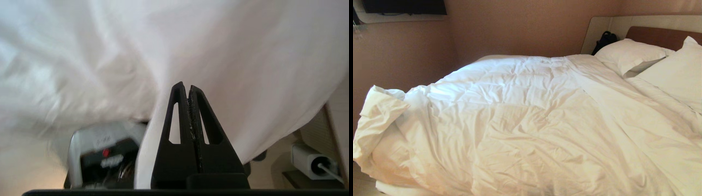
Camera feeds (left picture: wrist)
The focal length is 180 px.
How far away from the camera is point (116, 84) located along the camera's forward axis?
0.292 metres

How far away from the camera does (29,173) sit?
1.128 meters

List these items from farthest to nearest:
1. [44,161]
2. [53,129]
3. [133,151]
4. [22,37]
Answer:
[44,161] > [133,151] > [53,129] > [22,37]

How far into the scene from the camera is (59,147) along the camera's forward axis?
1.047m

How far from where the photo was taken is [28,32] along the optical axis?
29.2 cm

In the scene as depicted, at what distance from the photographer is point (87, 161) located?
717 mm

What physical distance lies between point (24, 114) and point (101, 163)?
41.6cm

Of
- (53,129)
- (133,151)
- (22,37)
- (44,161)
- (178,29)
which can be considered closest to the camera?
(178,29)

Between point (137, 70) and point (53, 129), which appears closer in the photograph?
point (137, 70)

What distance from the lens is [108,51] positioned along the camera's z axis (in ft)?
0.900

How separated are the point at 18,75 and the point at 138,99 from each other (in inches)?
8.79

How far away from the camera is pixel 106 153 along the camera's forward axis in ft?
2.280

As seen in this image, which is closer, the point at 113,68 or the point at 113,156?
the point at 113,68

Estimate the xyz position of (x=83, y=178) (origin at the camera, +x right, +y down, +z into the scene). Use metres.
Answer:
(-0.389, 0.338, 0.730)

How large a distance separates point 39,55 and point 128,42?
6.63 inches

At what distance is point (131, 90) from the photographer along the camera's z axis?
0.298 meters

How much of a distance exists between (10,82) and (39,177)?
111.6cm

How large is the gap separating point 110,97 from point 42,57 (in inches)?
5.23

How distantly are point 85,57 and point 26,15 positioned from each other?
0.121 m

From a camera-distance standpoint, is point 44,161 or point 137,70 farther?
point 44,161

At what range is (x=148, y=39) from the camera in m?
0.250

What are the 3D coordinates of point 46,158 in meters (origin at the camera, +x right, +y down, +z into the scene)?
(-0.800, 0.373, 1.079)

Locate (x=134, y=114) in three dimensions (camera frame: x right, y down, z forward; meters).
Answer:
(-0.084, 0.033, 0.361)
